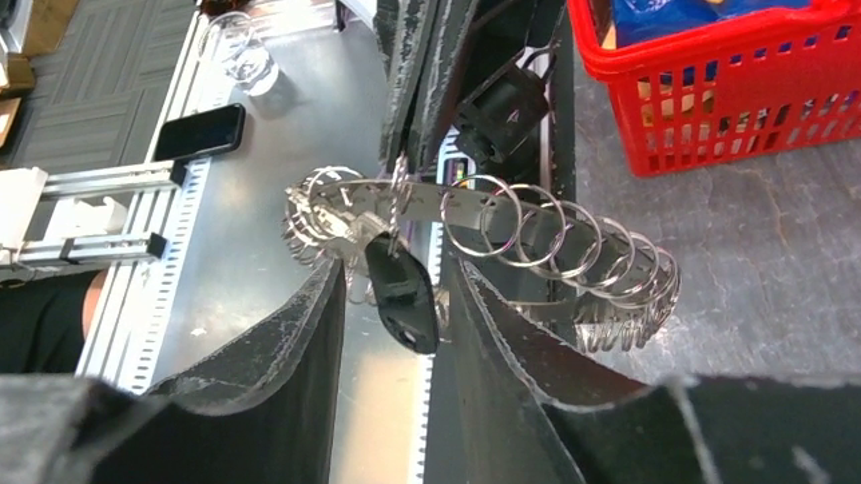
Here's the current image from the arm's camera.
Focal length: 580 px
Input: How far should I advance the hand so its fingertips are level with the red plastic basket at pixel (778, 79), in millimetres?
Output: 256
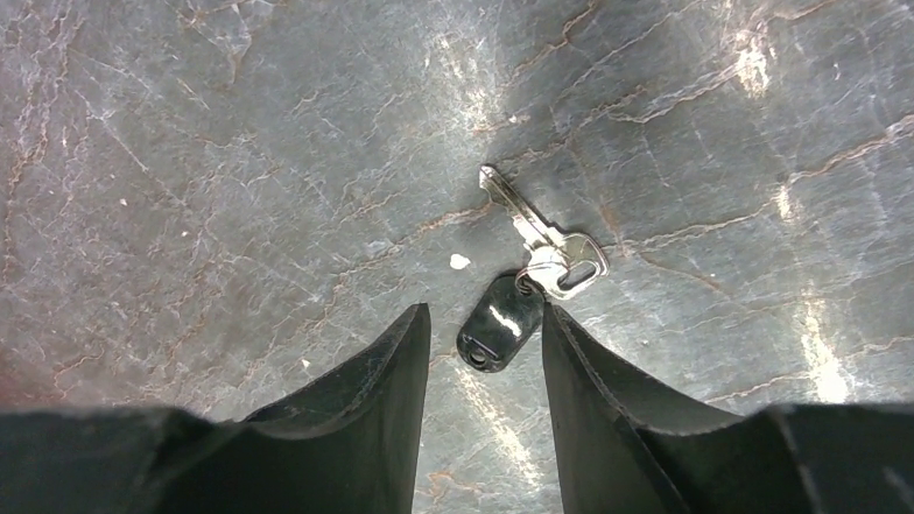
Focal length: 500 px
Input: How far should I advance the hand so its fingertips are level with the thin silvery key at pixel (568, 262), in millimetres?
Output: 22
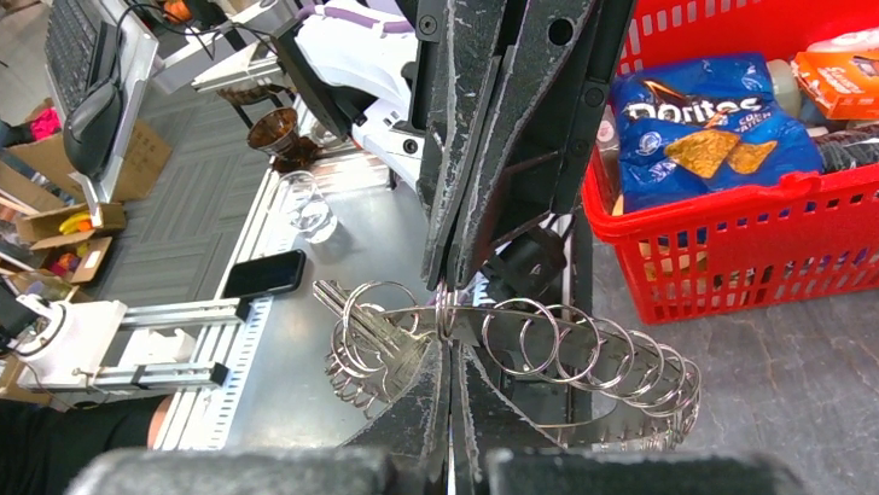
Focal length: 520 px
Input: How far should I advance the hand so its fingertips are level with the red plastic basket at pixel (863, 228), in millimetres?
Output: 227
